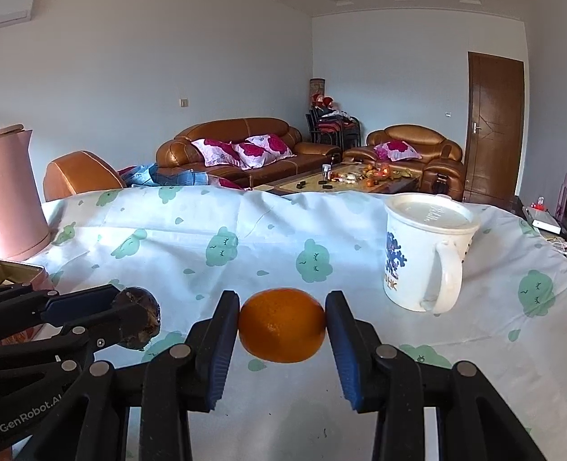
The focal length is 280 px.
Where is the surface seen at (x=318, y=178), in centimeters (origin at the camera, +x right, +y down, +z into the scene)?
(25.8, -37.8, 198.3)

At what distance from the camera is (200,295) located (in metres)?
0.271

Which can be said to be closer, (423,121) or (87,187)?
(87,187)

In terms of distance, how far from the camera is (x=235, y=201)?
1.278 ft

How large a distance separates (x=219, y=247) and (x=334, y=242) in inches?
5.91

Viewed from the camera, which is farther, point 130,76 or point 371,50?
point 371,50

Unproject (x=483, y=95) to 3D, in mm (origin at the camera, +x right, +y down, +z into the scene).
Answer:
(2793, -1854, 2755)

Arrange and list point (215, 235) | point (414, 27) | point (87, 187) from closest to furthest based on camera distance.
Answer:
point (215, 235)
point (87, 187)
point (414, 27)

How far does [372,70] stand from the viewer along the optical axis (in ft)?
11.788

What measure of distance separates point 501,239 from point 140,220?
52.3cm

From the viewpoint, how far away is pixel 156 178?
1.406 metres

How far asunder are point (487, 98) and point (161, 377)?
4.347 m

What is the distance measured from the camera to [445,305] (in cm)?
19.3

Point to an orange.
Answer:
(281, 324)

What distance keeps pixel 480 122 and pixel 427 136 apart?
36.78 inches

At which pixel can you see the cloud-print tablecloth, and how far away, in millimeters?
[231, 223], 377 millimeters

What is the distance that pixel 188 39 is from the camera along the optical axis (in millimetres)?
2408

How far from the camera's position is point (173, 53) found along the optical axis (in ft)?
7.709

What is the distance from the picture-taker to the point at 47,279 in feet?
0.725
